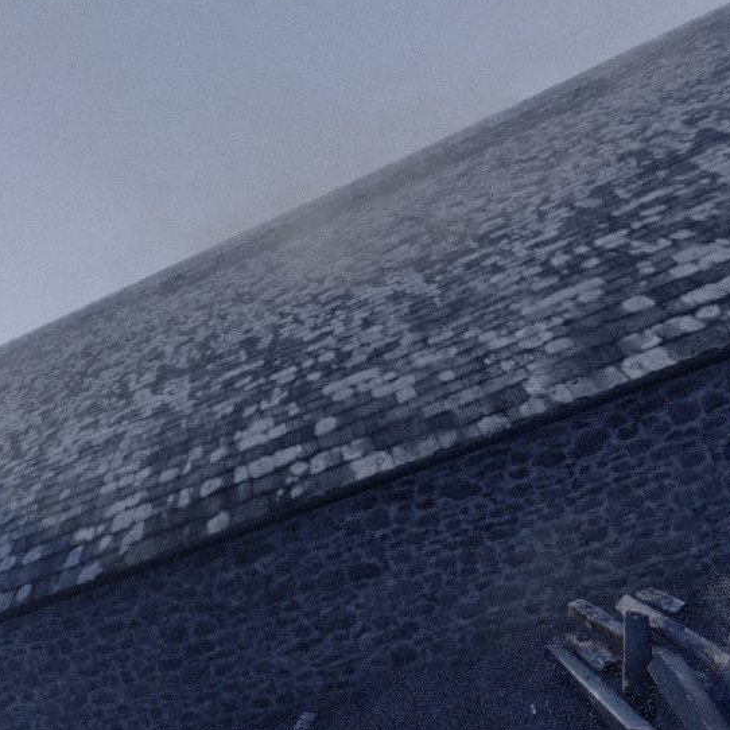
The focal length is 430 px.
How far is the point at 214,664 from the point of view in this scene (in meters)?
5.78

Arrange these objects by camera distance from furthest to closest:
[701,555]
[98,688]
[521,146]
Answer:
1. [521,146]
2. [98,688]
3. [701,555]

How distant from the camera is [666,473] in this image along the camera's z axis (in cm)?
532

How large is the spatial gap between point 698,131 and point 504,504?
7.75 m

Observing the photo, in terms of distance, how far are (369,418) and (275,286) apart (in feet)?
16.5

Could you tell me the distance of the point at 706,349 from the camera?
5.11 meters

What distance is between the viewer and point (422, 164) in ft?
37.9

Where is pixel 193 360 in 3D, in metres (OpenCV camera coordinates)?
(-3.56, -0.10, 8.68)

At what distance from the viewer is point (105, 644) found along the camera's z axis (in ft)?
19.3

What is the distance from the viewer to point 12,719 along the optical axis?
6.03 metres

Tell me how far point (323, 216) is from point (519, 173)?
4.92m

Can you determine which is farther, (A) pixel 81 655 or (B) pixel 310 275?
(B) pixel 310 275

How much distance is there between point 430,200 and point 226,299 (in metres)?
5.33

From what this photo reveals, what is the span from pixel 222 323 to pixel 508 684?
7912mm

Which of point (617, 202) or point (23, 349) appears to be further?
point (23, 349)

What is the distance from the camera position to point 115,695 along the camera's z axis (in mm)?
5901

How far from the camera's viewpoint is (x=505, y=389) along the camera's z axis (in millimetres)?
5627

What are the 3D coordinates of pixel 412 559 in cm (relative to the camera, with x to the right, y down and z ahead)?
(60, 250, 556)

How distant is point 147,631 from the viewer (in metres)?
5.85

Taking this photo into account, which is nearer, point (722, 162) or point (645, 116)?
point (722, 162)

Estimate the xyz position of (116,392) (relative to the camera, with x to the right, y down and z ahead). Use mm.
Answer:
(-5259, 581, 8779)

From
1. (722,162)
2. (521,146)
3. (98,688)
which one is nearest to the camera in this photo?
(98,688)

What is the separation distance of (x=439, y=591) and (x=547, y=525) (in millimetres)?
1586
